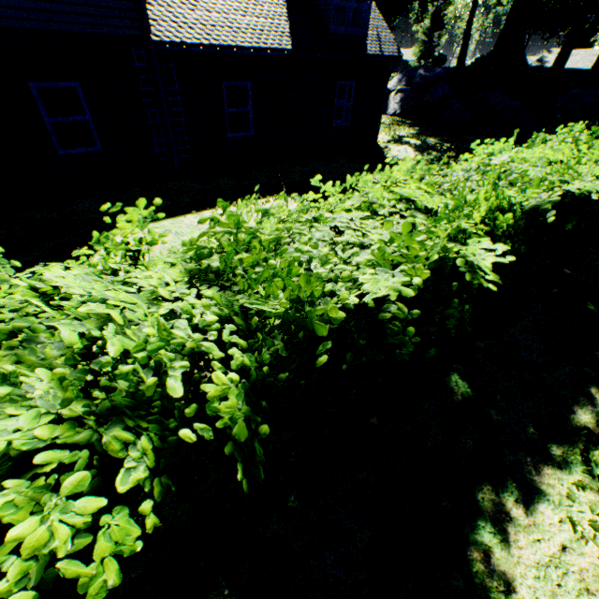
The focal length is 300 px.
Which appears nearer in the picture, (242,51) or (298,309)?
(298,309)

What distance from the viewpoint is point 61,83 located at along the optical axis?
7.43m

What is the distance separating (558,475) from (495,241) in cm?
263

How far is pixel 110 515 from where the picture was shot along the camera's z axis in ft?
3.81

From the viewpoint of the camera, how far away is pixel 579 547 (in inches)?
109

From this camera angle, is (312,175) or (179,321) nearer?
(179,321)

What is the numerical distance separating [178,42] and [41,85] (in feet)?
11.8

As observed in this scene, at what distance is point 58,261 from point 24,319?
5.38 meters

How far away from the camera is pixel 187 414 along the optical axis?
1373 millimetres

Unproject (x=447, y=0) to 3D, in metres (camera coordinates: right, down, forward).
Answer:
(32.38, -65.27, 65.38)

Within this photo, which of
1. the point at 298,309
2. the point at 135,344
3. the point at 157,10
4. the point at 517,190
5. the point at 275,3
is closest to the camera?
the point at 135,344

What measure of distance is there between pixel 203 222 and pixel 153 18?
9.69 meters

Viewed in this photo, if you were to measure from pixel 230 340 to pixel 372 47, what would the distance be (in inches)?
603

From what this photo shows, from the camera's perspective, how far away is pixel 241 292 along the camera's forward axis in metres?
2.02

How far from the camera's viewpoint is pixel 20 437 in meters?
1.21

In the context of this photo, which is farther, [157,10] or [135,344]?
[157,10]

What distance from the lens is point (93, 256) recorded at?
6.19m

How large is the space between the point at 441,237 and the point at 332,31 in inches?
505

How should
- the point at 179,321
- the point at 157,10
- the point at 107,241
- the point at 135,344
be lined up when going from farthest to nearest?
the point at 157,10 > the point at 107,241 > the point at 179,321 > the point at 135,344

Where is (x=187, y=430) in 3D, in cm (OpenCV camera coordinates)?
(-51, 59, 136)

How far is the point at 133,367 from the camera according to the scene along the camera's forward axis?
138cm

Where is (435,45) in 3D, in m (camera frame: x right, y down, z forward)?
(31.52, -58.81, 69.31)

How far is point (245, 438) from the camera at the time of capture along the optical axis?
1546 mm
